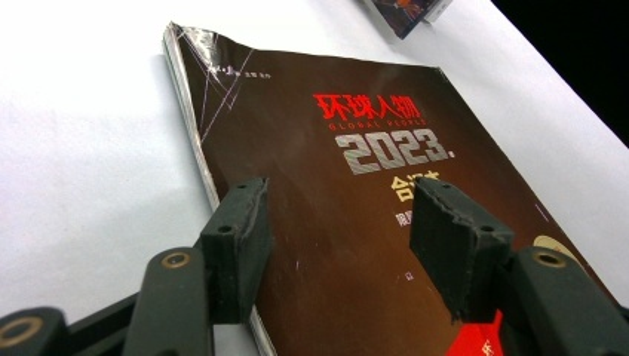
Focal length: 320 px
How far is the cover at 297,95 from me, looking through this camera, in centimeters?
16.3 cm

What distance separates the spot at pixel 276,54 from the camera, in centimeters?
17.3 cm

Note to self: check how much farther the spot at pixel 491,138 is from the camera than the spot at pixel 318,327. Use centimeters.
13.6 cm

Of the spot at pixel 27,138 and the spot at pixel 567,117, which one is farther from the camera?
the spot at pixel 567,117

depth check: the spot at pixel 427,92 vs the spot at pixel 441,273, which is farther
the spot at pixel 427,92

